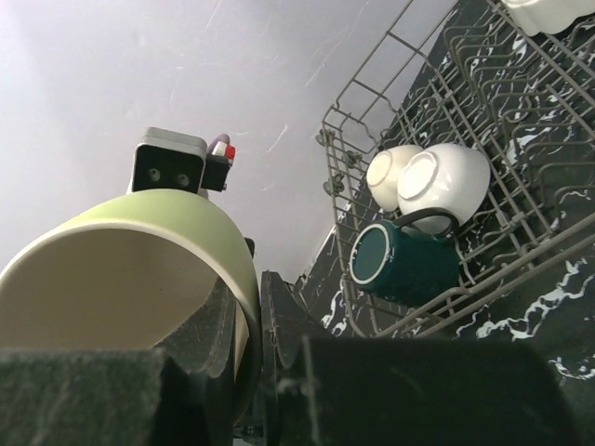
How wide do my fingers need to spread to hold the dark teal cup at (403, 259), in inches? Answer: 4.5 inches
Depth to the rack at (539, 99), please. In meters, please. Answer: 0.420 meters
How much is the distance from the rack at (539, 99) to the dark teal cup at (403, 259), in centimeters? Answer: 22.4 centimeters
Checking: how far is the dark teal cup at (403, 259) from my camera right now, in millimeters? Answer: 409 millimeters
